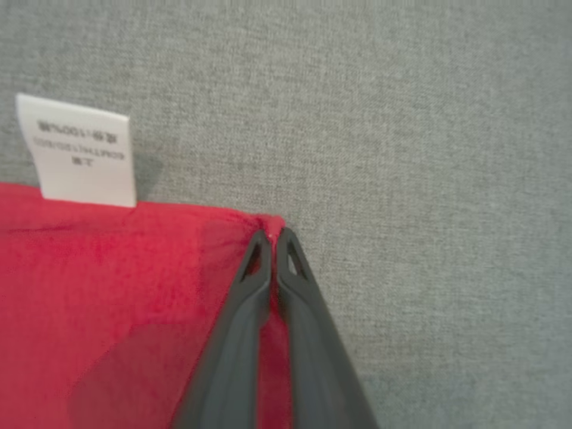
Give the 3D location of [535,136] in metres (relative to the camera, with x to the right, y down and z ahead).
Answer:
(0.114, -0.036, 0.140)

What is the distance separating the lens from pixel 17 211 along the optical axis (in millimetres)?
80

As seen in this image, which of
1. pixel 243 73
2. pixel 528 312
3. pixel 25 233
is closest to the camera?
pixel 25 233

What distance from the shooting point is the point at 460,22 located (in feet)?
0.451

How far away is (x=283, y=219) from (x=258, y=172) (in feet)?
0.063

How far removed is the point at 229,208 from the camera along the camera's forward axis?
10.0 cm

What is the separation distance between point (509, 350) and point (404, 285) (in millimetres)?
56

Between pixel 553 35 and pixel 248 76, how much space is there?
162mm

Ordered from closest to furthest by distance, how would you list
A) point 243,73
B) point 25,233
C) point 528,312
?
1. point 25,233
2. point 243,73
3. point 528,312

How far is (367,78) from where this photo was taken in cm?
12.0

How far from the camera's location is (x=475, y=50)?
137 mm

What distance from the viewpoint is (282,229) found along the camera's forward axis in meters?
0.097

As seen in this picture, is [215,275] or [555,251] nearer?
[215,275]

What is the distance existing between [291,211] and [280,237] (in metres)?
0.016

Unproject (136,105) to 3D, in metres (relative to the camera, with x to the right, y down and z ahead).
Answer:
(-0.051, -0.037, 0.097)

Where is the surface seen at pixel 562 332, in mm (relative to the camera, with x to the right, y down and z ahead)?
(121, 52, 133)

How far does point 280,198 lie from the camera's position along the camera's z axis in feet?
0.347

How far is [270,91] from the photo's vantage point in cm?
10.9

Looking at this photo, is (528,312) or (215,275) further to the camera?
(528,312)

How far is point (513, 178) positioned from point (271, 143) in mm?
107

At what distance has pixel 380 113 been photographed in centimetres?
12.0

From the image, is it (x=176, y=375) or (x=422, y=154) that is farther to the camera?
(x=422, y=154)
